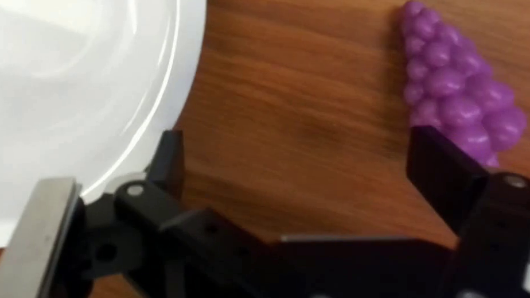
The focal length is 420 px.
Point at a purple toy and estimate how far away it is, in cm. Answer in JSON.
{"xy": [453, 83], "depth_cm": 17.5}
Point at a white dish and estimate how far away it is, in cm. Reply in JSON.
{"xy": [187, 14], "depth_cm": 14.7}
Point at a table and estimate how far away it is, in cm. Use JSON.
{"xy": [292, 31], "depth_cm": 21.9}
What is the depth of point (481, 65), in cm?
17.6
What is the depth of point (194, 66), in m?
0.150
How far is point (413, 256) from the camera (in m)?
0.090
